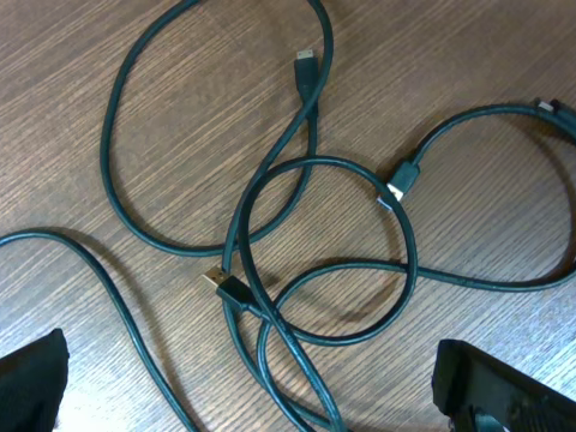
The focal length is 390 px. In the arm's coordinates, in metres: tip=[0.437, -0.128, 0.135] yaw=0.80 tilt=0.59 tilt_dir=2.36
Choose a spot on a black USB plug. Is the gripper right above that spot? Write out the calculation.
Black USB plug: pixel (306, 64)
Where the gripper would land: (255, 313)
Error right in the image: about 0.031 m
Error up in the image: about 0.157 m
Image right, in the arm's axes = (cos(yaw), sin(yaw)) = (cos(0.80), sin(0.80)) = (0.697, 0.717)
Image up, in the arm's axes = (-sin(yaw), cos(yaw)) = (-0.717, 0.697)
Move = error right * image right + error up * image up = 0.031 * (0.697, 0.717) + 0.157 * (-0.717, 0.697) = (-0.091, 0.132) m
New position = tip + move = (0.437, -0.128) + (-0.091, 0.132) = (0.346, 0.004) m
Length of the move = sqrt((-0.091)^2 + 0.132^2) = 0.160 m
Lined up (within 0.02 m)? 0.160 >= 0.02, so no
